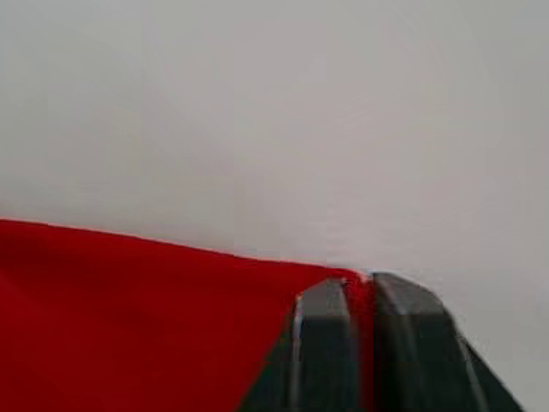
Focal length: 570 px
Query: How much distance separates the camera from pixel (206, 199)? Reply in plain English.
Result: The camera is separated from pixel (206, 199) by 11.4 cm.
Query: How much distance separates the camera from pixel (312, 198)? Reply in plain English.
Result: The camera is separated from pixel (312, 198) by 11.2 cm.
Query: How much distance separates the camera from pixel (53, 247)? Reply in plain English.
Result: The camera is separated from pixel (53, 247) by 11.5 cm.
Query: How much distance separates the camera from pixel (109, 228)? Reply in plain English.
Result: The camera is separated from pixel (109, 228) by 11.2 cm.
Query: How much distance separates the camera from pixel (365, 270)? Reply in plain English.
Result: The camera is separated from pixel (365, 270) by 10.5 cm.
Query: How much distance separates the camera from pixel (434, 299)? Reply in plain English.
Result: The camera is separated from pixel (434, 299) by 7.9 cm.
